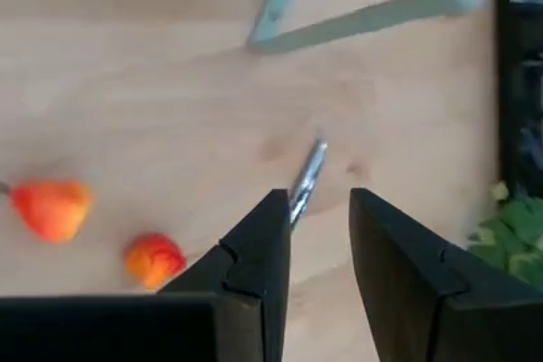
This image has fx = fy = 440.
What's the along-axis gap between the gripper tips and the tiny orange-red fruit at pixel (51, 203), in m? 0.076 m
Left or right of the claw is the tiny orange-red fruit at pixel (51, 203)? left
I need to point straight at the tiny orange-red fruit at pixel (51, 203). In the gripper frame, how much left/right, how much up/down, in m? left by 0.113 m, down by 0.044 m
